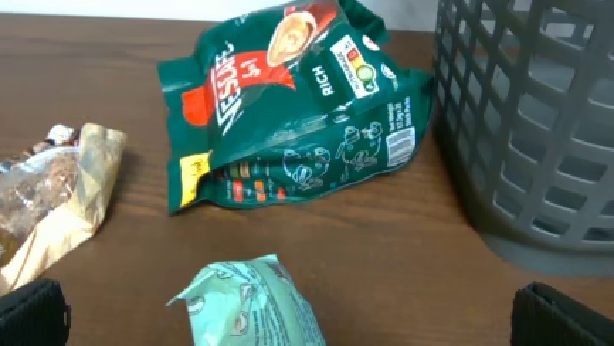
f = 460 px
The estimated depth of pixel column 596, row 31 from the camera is 18.6 centimeters.
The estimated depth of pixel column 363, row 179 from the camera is 35.9 centimeters.
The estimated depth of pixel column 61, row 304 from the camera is 9.6 centimeters.
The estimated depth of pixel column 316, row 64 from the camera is 32.2 centimeters.
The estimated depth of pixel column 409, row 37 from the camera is 58.3 centimeters.
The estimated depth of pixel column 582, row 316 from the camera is 7.8 centimeters.
